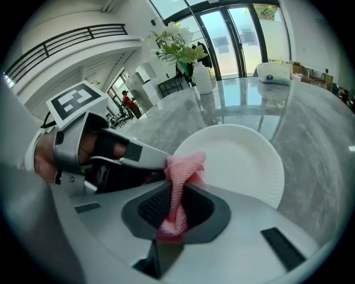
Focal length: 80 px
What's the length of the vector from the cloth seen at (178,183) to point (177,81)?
3.025 meters
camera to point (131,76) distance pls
2.433 meters
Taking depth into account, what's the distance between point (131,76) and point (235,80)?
3.578 meters
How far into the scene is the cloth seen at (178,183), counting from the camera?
0.095 meters
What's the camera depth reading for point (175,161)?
0.117 meters
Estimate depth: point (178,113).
0.279 meters
